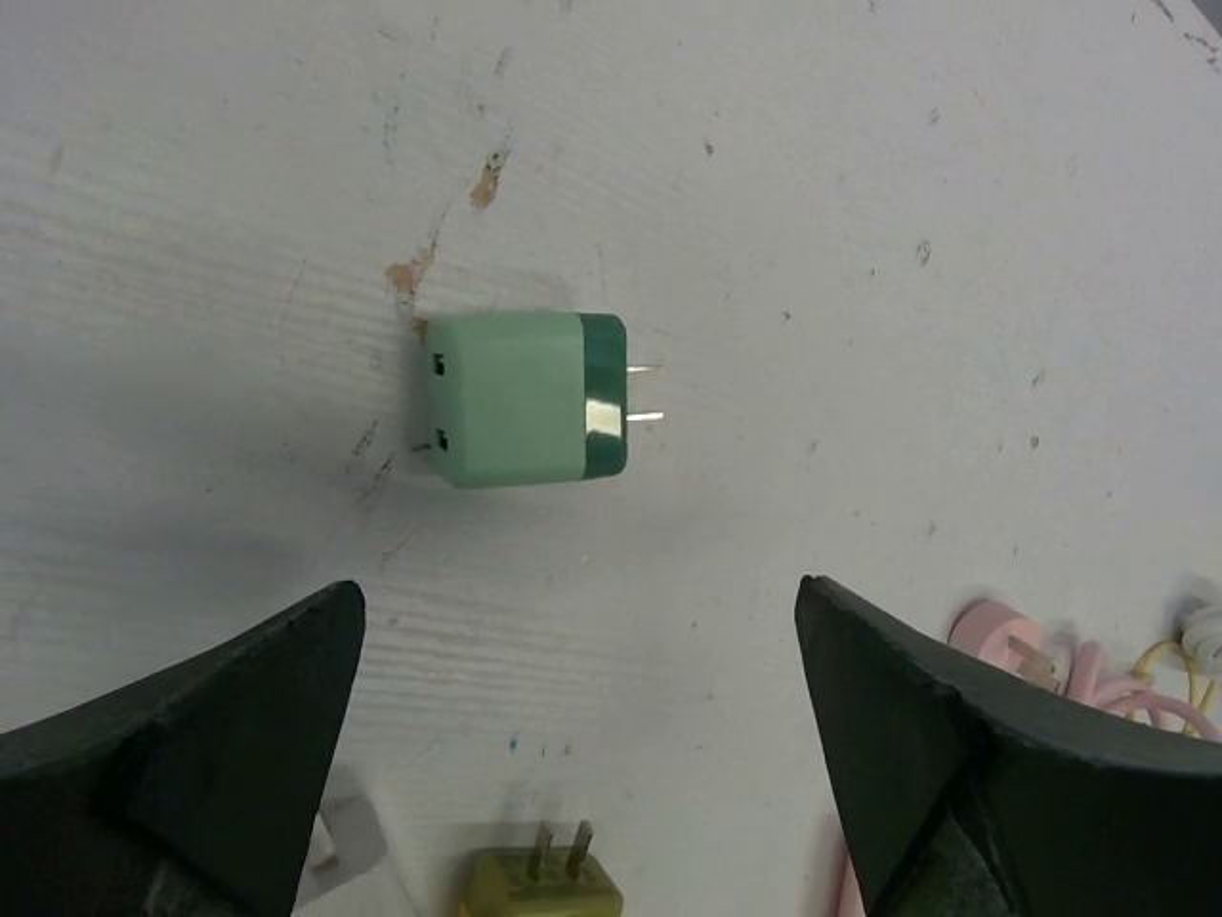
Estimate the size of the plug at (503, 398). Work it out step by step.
Actual size ≈ 4.7 cm
Opposite edges: (428, 402), (627, 394)
Size in the image = √((627 − 428)² + (402 − 394)²) = 199 px
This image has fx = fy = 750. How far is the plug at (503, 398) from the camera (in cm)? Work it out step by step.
Depth = focal length × actual size / size in the image = 750 × 4.7 / 199 = 17.7 cm
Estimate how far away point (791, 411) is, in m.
0.25
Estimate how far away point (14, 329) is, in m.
0.14
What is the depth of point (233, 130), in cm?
15.8
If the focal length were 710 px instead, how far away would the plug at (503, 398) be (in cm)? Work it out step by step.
Depth = focal length × actual size / size in the image = 710 × 4.7 / 199 = 16.8 cm
